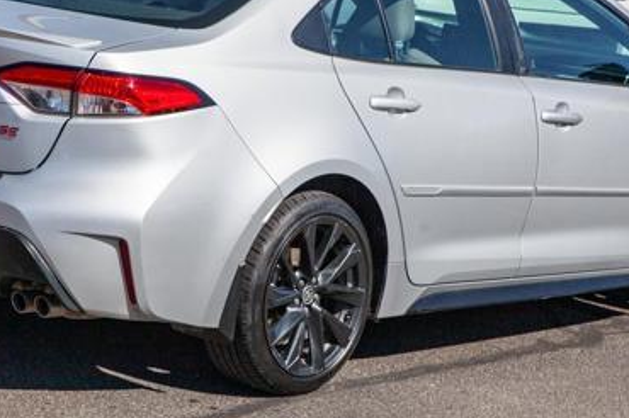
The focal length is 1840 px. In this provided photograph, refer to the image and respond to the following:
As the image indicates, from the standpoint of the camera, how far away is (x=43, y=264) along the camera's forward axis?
540 cm

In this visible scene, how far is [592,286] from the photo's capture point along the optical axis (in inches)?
287

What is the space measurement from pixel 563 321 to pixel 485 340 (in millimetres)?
637

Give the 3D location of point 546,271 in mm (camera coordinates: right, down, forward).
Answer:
(878, 234, 6985)

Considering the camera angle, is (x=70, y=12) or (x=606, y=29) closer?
(x=70, y=12)

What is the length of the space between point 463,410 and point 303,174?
3.25 ft

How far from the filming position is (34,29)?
5.57 m

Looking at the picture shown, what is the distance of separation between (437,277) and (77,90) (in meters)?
1.68

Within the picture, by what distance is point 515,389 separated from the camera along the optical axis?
645cm

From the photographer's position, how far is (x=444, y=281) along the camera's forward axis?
21.4 feet

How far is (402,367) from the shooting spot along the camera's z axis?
6.60 m

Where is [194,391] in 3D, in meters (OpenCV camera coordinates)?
(-0.39, 0.60, 6.01)

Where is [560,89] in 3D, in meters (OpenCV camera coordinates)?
(0.92, -0.45, 6.90)

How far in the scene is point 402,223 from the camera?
20.5 feet

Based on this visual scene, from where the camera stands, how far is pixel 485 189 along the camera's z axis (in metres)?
6.53

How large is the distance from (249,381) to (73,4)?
1.36 m

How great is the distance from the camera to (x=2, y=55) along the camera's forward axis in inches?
215

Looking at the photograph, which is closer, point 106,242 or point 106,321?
point 106,242

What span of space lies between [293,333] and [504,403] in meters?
0.81

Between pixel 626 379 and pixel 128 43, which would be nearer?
pixel 128 43

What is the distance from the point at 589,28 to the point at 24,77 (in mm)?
2699
